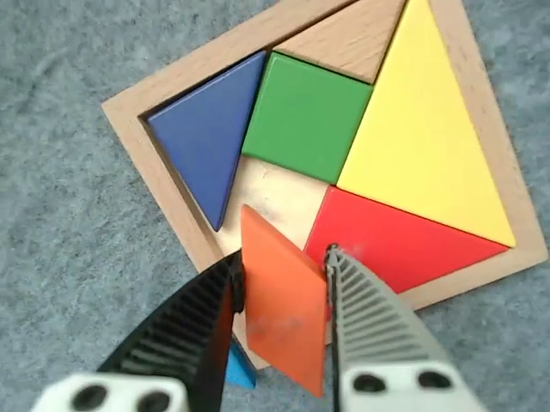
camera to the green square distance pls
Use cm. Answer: 13.2 centimeters
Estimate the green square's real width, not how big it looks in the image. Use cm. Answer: 3.5 centimeters
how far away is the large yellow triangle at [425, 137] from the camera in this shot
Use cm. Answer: 13.0 centimeters
